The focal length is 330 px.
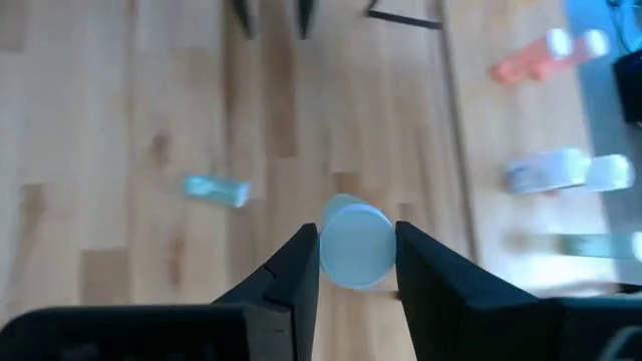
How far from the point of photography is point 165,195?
335 millimetres

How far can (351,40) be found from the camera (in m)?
0.451

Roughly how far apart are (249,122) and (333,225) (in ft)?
0.990

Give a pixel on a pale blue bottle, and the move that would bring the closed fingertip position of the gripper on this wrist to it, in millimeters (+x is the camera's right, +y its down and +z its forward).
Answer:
(355, 244), offset (-1, 2, -3)

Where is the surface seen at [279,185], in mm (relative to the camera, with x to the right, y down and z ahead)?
(-56, 4, 382)

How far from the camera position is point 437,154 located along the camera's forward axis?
476 mm

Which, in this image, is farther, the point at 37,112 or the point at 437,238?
the point at 437,238

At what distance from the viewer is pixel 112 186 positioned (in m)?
0.319

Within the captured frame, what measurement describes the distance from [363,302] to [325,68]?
303mm

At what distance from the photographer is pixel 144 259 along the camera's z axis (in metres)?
0.319

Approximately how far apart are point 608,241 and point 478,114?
0.546ft

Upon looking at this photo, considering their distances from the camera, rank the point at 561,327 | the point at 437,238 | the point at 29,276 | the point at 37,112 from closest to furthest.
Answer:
1. the point at 561,327
2. the point at 29,276
3. the point at 37,112
4. the point at 437,238

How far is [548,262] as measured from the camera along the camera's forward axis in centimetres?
32.1

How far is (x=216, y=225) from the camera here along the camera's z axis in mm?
349

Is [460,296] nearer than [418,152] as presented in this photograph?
Yes

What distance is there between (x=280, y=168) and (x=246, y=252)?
103 millimetres

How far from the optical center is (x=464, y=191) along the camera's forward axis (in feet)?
0.987

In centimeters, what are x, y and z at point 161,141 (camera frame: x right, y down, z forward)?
(-17.6, -4.2, 34.1)
